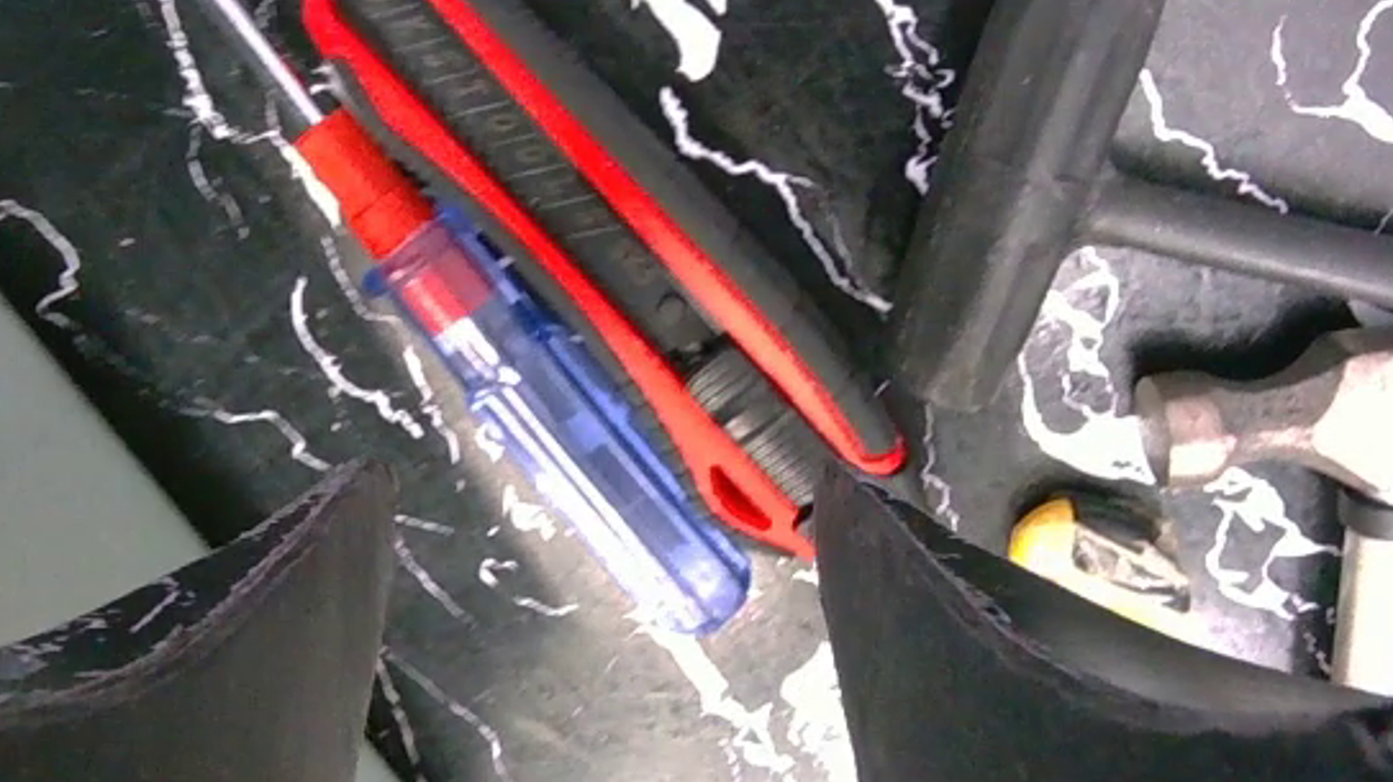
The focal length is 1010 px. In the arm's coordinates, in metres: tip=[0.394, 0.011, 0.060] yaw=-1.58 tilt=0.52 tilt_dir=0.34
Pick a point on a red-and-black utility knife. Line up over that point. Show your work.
Red-and-black utility knife: at (747, 391)
Spot straight below the gripper: (644, 402)
Error right in the image ≈ 0.018 m
Error up in the image ≈ 0.003 m
Image right, in the arm's axes = (cos(yaw), sin(yaw)) = (cos(-1.58), sin(-1.58)) = (-0.009, -1.000)
Image up, in the arm's axes = (-sin(yaw), cos(yaw)) = (1.000, -0.009)
Move = error right · image right + error up · image up = 0.018 · (-0.009, -1.000) + 0.003 · (1.000, -0.009) = (0.003, -0.018) m
New position = tip + move = (0.394, 0.011) + (0.003, -0.018) = (0.397, -0.007) m
Distance to move = √(0.003² + (-0.018)²) = 0.018 m
Lined up to begin with (within 0.02 m)? 0.018 < 0.02, so yes
